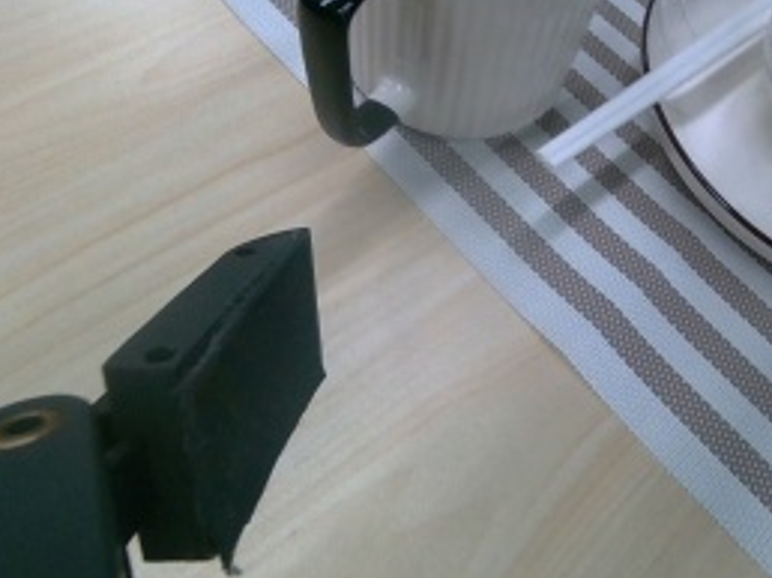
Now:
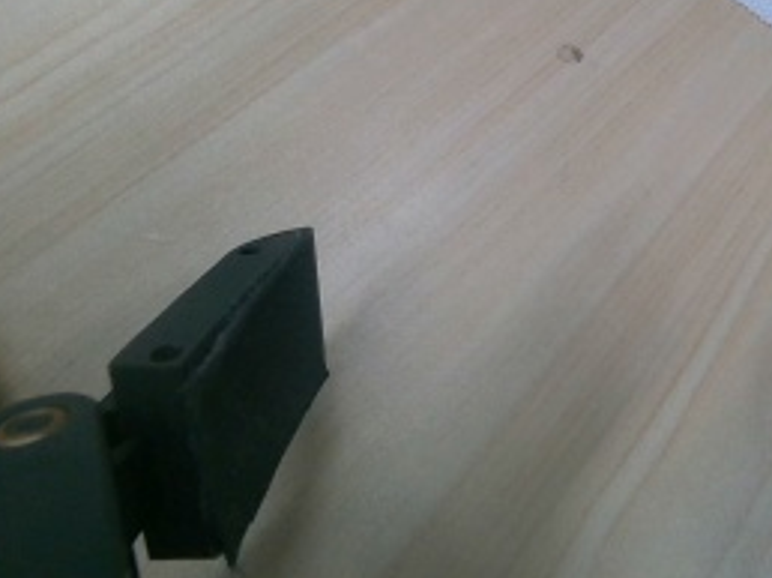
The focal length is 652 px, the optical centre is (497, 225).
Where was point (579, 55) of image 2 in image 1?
out of view
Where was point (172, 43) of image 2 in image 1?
out of view
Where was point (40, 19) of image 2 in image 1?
out of view
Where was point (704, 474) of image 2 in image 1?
out of view
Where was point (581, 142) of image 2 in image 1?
out of view
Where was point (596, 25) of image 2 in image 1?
out of view
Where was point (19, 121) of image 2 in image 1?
out of view
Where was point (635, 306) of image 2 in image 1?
out of view
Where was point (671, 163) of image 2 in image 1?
out of view
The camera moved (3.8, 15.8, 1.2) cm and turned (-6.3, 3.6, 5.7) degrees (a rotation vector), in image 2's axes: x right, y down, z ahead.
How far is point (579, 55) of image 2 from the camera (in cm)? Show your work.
Same point in image 1: out of view, so can't triangulate
Depth by eye ≈ 15.9 cm
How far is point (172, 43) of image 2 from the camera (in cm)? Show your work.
Same point in image 1: out of view, so can't triangulate
Depth by eye ≈ 13.9 cm
